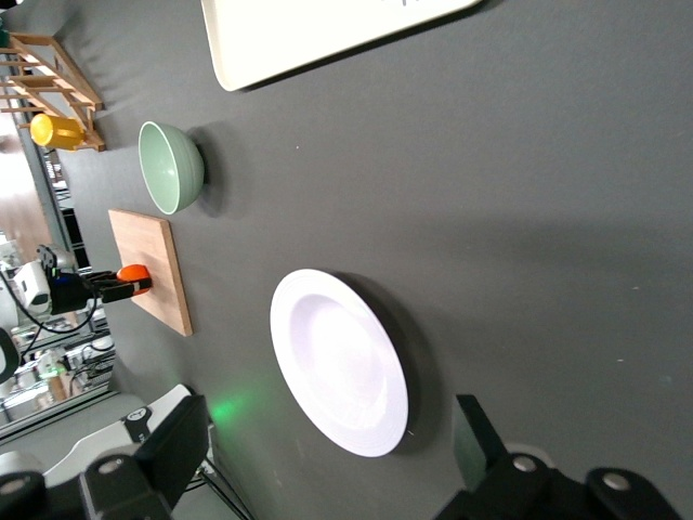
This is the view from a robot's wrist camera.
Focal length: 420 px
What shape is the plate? The plate is round, though it looks oval from this angle.
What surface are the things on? They are on a plain, dark grey tabletop.
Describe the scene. A white plate, a pale green bowl and a wooden board with an orange object on it sit on a grey table. Part of a cream tray shows at the top, and a yellow cup is by a wooden rack on the left. Robot arms and dark gripper parts are also in view.
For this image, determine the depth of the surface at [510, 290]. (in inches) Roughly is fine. 13 inches
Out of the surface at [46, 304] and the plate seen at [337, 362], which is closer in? the plate seen at [337, 362]
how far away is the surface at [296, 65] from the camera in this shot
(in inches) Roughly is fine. 16 inches
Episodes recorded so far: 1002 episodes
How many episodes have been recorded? 1002 episodes
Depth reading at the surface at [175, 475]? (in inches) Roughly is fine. 5 inches
